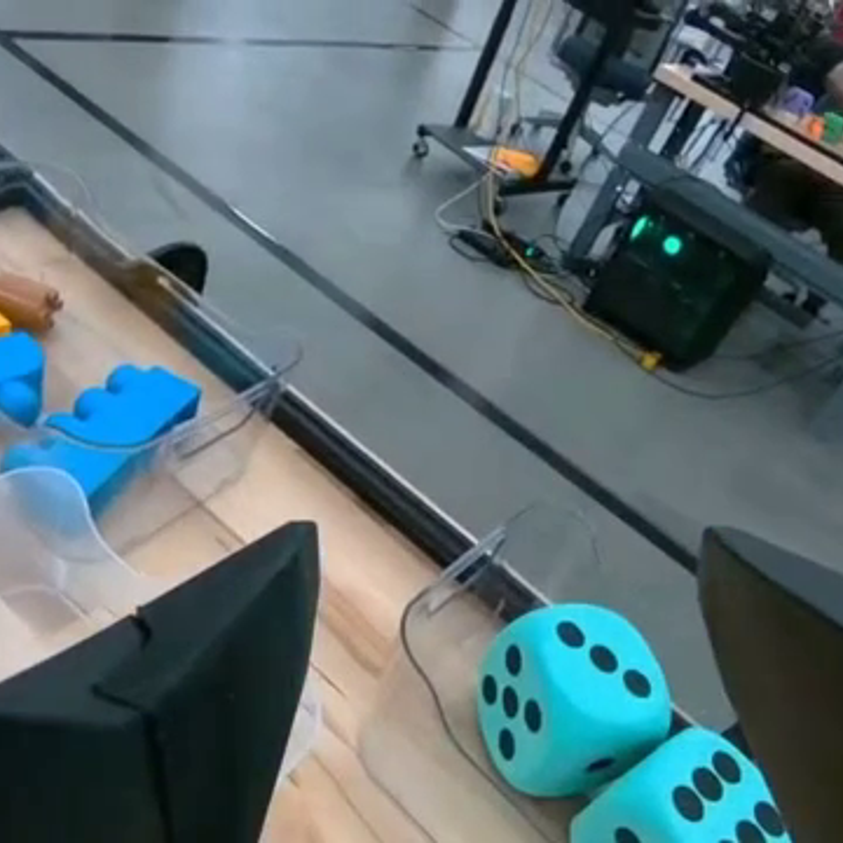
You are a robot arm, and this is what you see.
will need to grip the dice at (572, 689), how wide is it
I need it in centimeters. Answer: Looks like 10.6 centimeters.
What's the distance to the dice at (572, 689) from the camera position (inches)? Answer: It's roughly 15.4 inches from the lens.
